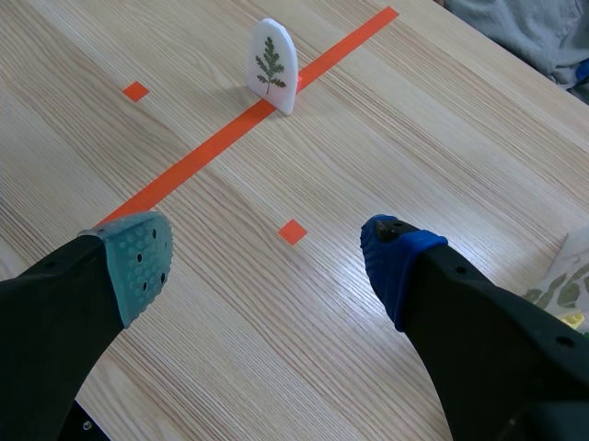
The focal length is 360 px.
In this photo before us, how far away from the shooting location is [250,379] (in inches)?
10.95

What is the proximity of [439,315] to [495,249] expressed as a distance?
0.305 meters

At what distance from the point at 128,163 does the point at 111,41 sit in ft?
0.514

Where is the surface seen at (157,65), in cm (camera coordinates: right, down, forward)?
(-15.2, -16.5, 38.2)

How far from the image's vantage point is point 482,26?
0.625 metres

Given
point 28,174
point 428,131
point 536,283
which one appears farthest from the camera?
point 428,131

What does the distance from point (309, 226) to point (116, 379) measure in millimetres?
198

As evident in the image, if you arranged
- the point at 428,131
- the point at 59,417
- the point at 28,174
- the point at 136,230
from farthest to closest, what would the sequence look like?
the point at 428,131 > the point at 28,174 > the point at 136,230 > the point at 59,417

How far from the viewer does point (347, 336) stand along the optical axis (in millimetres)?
302

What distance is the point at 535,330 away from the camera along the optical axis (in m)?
0.068

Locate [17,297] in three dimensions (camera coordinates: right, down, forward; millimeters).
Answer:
(-57, 16, 71)

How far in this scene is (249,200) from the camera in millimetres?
337

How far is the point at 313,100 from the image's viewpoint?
0.394 m

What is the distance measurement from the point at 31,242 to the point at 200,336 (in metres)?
0.161

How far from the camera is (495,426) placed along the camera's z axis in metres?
0.075

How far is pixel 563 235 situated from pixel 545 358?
1.274ft

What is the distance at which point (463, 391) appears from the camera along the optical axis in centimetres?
8.6

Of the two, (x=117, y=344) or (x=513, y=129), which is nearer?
(x=117, y=344)

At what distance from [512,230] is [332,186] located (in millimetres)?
191

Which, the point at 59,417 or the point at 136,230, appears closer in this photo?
the point at 59,417

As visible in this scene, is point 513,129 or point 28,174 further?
point 513,129

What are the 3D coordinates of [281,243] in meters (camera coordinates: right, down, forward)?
(-0.017, 0.023, 0.325)

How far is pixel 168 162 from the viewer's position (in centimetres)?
34.0
